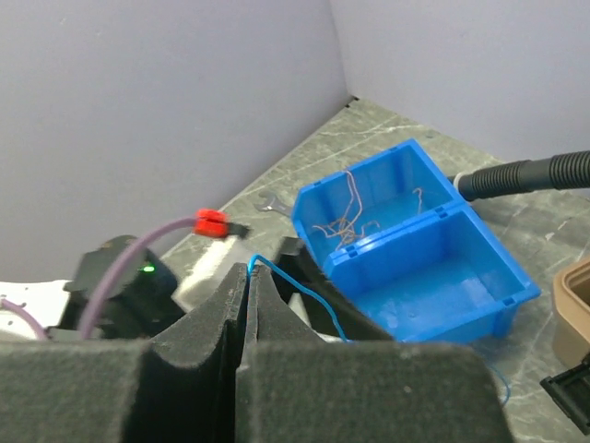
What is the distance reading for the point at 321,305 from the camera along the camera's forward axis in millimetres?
339

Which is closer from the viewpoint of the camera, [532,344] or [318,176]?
[532,344]

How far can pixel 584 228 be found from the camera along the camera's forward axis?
0.618 meters

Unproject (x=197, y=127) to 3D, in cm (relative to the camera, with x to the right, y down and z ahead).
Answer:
(-19.6, -18.8, 79.0)

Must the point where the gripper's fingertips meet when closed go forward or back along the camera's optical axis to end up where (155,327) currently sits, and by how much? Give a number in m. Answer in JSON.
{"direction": "forward", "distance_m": 0.155}

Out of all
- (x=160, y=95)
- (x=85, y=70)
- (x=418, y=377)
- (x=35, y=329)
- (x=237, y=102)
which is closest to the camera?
(x=418, y=377)

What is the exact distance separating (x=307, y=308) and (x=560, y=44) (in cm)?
48.2

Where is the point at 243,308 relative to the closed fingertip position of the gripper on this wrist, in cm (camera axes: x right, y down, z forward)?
(0.4, 0.4, -5.0)

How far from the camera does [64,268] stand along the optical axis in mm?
762

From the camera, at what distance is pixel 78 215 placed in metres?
0.727

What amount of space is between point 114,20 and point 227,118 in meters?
0.279

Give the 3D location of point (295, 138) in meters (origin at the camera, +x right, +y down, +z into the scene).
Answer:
(-0.001, -0.199, 0.967)

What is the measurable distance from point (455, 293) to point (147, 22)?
0.647 m

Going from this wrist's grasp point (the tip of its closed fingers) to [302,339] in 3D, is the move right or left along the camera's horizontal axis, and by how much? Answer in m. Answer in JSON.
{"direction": "right", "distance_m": 0.018}

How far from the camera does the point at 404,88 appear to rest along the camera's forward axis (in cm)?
82.5

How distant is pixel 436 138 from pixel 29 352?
2.805ft

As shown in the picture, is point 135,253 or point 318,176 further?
point 318,176

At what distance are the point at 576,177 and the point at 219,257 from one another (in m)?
0.473

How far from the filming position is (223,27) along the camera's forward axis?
718 mm

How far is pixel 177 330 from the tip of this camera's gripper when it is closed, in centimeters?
6.7

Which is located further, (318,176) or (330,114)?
(330,114)

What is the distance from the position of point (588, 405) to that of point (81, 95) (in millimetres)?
758

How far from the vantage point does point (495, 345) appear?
0.560 metres

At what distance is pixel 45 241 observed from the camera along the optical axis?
71.3cm

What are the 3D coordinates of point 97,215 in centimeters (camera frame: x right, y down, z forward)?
(-38.6, -1.2, 75.1)

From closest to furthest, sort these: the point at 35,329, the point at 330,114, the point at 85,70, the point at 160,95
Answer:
the point at 35,329, the point at 85,70, the point at 160,95, the point at 330,114

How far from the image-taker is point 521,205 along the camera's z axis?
67.2 cm
